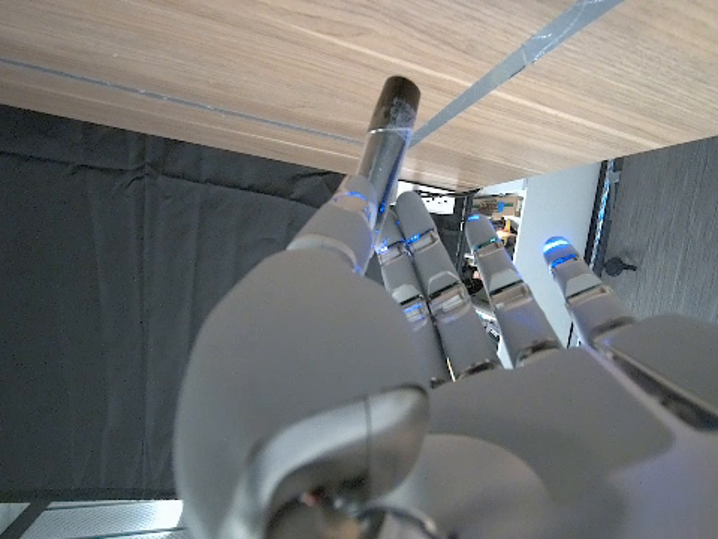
Which of the spot at (470, 21) or the spot at (455, 184) is the shorter distance from the camera? Return JSON.
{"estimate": "spot at (470, 21)"}

Which of the spot at (473, 38) or the spot at (470, 165) is the shorter distance from the camera? Return JSON.
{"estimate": "spot at (473, 38)"}

Which of the spot at (440, 162) or the spot at (187, 330) is the shorter distance from the camera? Return JSON.
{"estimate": "spot at (440, 162)"}

Quick one: depth of the spot at (661, 111), in inches? Return JSON.
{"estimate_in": 10}

